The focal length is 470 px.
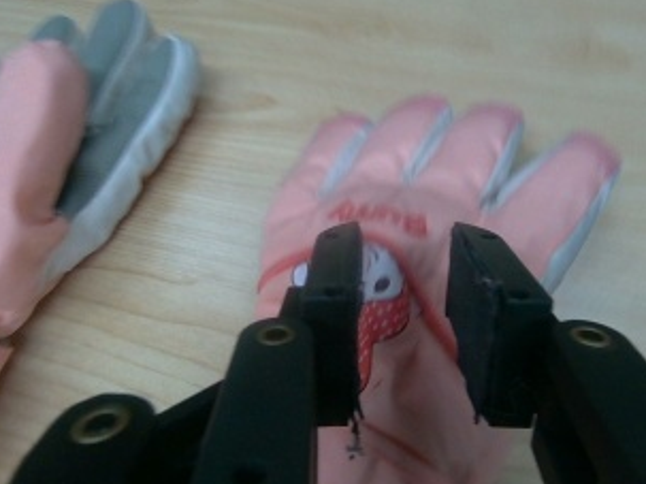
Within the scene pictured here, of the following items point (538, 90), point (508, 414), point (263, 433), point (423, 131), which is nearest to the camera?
point (263, 433)

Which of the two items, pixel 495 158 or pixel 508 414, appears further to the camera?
pixel 495 158

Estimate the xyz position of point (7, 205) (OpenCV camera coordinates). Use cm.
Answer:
(-10.3, -1.2, 15.9)

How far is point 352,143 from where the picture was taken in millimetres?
176

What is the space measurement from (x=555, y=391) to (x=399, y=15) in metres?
0.226

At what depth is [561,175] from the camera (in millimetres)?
147

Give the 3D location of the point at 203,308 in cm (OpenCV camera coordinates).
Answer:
(-4.5, 2.5, 18.0)

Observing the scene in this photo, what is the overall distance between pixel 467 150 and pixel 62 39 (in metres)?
0.186

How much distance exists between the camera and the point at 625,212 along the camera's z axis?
181 millimetres

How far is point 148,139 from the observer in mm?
192

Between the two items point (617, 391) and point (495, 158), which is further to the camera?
point (495, 158)

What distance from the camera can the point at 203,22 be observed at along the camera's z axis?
252 millimetres

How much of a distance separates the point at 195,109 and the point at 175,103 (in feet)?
0.092

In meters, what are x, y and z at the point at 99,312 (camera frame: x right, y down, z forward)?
(-0.085, 0.027, 0.184)

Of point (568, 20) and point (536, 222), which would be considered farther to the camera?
point (568, 20)

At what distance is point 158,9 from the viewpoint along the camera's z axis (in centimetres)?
25.9

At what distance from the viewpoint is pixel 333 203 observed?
0.160 m

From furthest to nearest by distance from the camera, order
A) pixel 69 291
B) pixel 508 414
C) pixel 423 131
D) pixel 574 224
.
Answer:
pixel 69 291
pixel 423 131
pixel 574 224
pixel 508 414

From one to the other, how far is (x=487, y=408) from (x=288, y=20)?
0.229m

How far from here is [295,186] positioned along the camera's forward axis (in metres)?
0.173

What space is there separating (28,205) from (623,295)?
21.4cm

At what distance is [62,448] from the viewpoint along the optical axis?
0.177 ft
